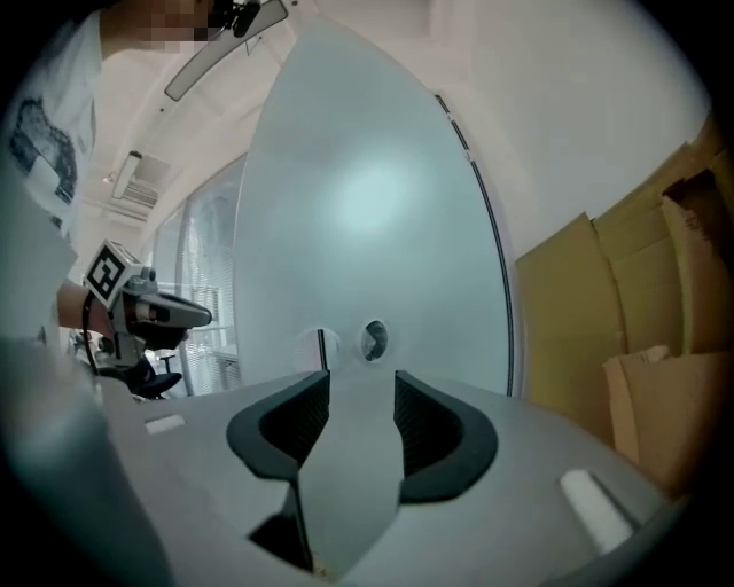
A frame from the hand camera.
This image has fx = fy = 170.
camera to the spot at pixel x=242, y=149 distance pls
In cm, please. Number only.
101.1

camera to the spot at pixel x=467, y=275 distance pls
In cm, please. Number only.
65.0

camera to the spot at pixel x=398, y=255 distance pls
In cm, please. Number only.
71.5

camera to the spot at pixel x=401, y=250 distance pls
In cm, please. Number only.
71.3

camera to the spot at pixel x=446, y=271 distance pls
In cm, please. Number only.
67.0

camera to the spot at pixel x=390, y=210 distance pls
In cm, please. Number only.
73.3

